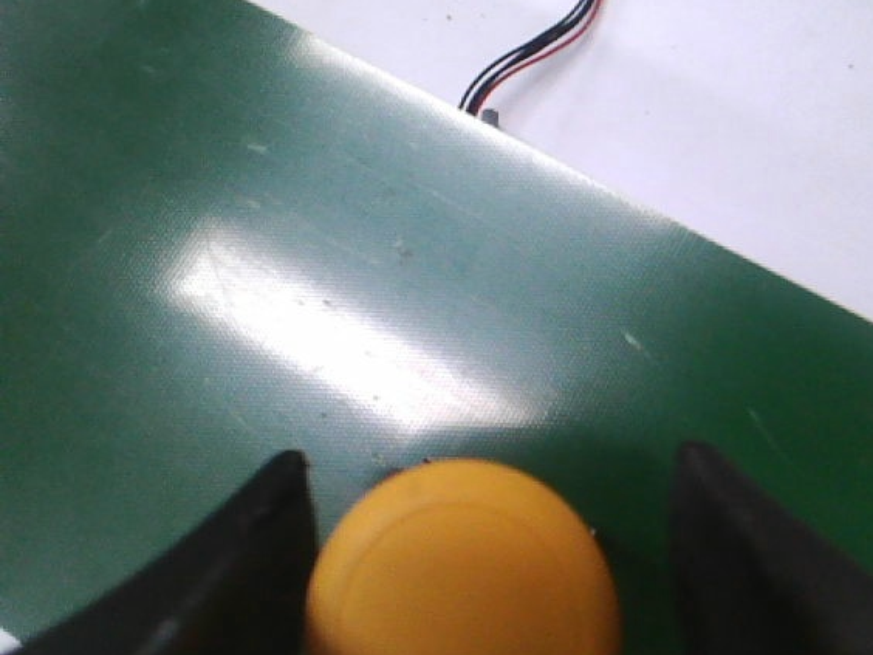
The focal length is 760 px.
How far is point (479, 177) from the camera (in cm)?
18.2
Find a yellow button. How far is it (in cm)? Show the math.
Pixel: (458, 578)
Edges: (314, 573), (609, 573)
Size in the image = 609 − 314 = 295 px
Real size ≈ 3.7 cm
Depth = focal length × real size ÷ size in the image = 760 × 3.7 ÷ 295 = 9.5 cm
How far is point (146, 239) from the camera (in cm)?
18.0
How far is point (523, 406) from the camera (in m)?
0.17
